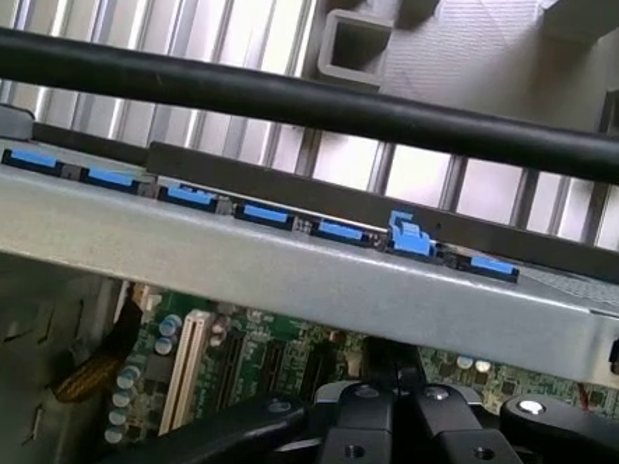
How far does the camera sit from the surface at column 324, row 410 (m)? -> Roughly 0.113m.
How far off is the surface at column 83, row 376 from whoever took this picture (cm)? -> Roughly 21.2cm.
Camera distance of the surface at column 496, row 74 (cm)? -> Roughly 27.7cm.
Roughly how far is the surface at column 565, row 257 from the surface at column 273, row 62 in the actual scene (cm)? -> Roughly 18.1cm.
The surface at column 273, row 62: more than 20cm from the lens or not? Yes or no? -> Yes.
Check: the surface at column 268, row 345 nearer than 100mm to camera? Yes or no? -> No.
